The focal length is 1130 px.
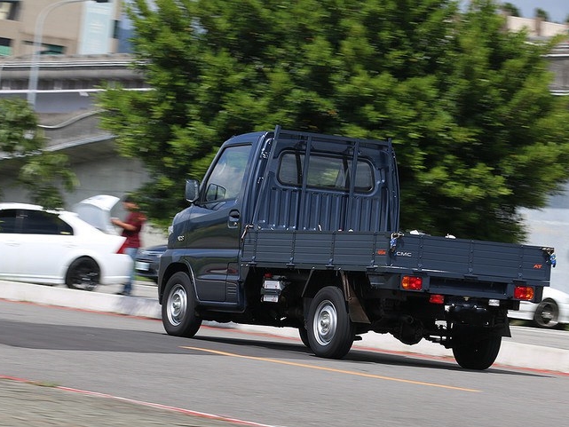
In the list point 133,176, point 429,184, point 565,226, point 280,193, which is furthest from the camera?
point 133,176

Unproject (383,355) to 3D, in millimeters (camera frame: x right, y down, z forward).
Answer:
(1281, 1830, 14543)

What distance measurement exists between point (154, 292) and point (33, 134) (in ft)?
16.7

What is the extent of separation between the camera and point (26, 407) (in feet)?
21.4

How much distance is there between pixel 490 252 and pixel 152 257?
17323 mm

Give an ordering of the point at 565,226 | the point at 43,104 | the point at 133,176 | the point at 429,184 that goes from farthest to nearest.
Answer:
the point at 43,104 > the point at 133,176 > the point at 565,226 > the point at 429,184

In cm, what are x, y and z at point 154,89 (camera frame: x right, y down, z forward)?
(-234, -222, 2028)

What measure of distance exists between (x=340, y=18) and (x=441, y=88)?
2.10 metres

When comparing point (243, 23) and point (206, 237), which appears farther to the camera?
point (243, 23)

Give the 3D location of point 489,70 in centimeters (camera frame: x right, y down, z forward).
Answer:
(348, -242, 1912)

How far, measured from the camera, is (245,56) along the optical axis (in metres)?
20.2

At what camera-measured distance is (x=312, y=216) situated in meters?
13.6

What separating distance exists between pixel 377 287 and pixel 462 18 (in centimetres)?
989

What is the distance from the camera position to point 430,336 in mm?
12521

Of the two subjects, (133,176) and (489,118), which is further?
(133,176)

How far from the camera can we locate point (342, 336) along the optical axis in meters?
11.7

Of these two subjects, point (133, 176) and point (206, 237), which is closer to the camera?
point (206, 237)

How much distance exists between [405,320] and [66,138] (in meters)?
35.4

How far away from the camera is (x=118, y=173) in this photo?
46497 mm

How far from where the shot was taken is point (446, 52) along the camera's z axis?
63.1ft

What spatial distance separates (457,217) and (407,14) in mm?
3603

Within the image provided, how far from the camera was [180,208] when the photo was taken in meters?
20.4

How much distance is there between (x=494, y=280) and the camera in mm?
11676
